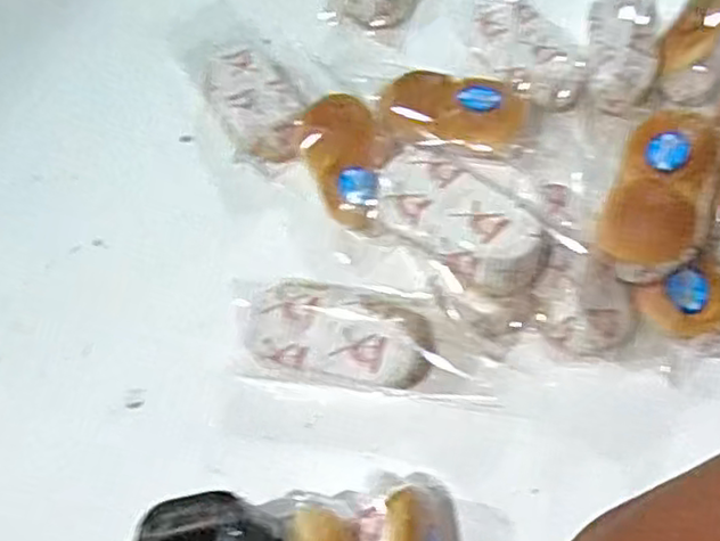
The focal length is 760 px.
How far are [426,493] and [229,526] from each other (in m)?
0.134

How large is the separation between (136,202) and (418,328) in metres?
0.317

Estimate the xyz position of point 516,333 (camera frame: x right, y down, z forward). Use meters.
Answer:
(0.126, 0.050, 0.594)

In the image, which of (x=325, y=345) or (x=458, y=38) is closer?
(x=325, y=345)

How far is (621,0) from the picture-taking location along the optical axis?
0.722 metres

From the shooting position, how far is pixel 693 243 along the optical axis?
1.753 feet

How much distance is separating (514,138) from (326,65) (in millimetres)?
218

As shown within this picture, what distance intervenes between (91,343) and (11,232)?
156 mm

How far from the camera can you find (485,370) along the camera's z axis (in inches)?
23.26

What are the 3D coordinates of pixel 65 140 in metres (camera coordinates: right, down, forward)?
(-0.283, -0.126, 0.819)

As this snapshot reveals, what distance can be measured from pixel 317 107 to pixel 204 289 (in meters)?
0.191

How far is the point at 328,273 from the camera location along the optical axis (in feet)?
2.247

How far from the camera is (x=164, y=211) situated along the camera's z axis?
756 mm

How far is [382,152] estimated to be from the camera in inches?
27.14

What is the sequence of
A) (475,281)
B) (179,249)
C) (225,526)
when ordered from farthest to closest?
(179,249) > (475,281) > (225,526)

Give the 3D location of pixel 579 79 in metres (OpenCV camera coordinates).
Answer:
(0.199, -0.173, 0.680)

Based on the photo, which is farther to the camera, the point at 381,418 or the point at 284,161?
the point at 284,161

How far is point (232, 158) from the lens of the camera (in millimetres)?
741

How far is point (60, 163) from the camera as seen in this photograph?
80.2 centimetres

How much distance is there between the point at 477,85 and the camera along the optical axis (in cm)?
68.8

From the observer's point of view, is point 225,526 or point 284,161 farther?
point 284,161

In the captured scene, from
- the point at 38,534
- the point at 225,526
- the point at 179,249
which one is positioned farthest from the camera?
the point at 179,249

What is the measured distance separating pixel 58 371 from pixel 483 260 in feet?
1.226
